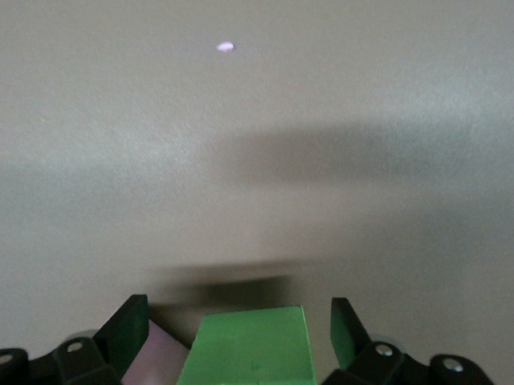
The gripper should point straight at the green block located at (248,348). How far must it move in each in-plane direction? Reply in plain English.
For the TCP to aim directly at the green block located at (248,348), the required in-plane correction is 0.005 m to the right and 0.012 m down.
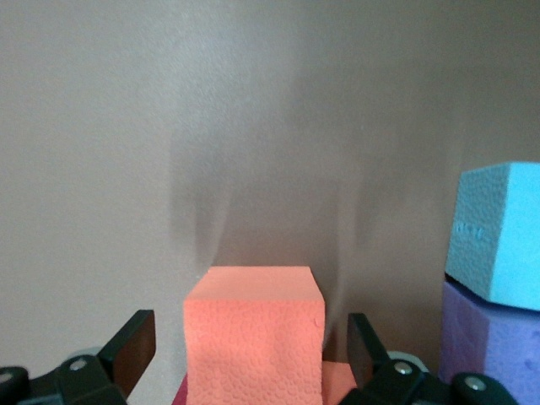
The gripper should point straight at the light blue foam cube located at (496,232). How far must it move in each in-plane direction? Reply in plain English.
For the TCP to aim directly at the light blue foam cube located at (496,232), the required in-plane correction is 0.105 m to the right and 0.053 m up.
